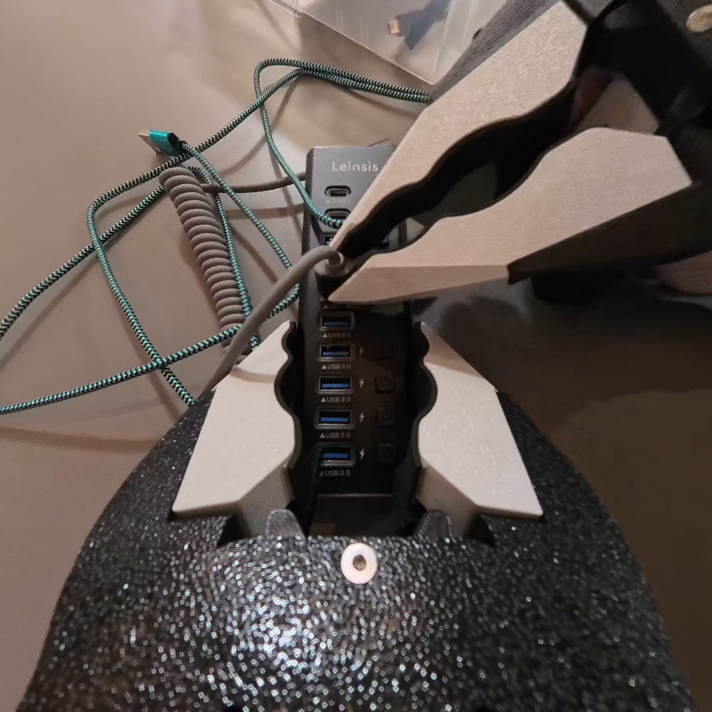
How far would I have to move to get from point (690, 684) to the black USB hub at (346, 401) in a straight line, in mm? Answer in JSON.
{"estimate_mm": 167}

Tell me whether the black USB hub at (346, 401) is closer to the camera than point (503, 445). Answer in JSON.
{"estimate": false}

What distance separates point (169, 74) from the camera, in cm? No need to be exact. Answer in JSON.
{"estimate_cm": 21}

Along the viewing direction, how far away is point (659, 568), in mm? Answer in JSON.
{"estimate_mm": 123}

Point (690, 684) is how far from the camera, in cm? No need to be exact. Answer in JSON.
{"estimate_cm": 11}

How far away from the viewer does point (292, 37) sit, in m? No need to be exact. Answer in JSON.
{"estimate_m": 0.22}

